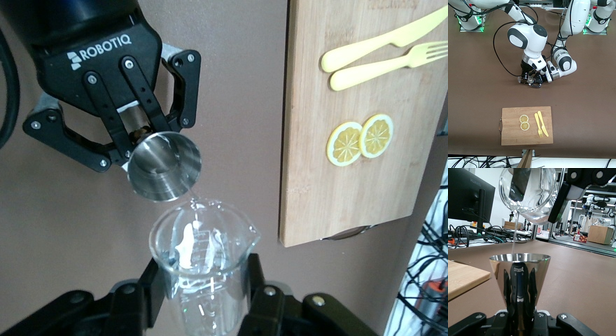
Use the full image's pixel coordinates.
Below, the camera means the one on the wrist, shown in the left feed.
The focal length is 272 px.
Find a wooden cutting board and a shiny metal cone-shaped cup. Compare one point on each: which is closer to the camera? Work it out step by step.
Wooden cutting board: pixel (307, 140), depth ~ 32.5 cm
Shiny metal cone-shaped cup: pixel (165, 168), depth ~ 14.9 cm
Depths: 14.9 < 32.5
Answer: shiny metal cone-shaped cup
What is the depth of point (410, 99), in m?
0.35
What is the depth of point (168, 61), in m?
0.16
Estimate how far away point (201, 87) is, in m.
0.28
